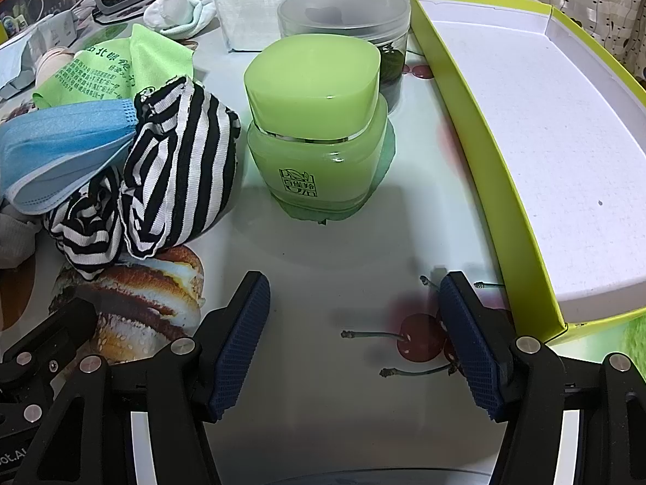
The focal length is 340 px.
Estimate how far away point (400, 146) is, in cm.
17.1
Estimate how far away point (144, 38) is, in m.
0.178
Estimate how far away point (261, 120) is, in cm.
11.3
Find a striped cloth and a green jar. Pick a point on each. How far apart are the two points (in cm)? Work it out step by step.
Striped cloth: pixel (179, 171), depth ≈ 12.2 cm
Green jar: pixel (315, 134), depth ≈ 11.0 cm
Difference across the image ≈ 5.8 cm
Depth difference = 12.2 - 11.0 = 1.2 cm
Straight-line distance = √(difference across the image² + depth difference²) = √(5.8² + 1.2²) = 5.9 cm
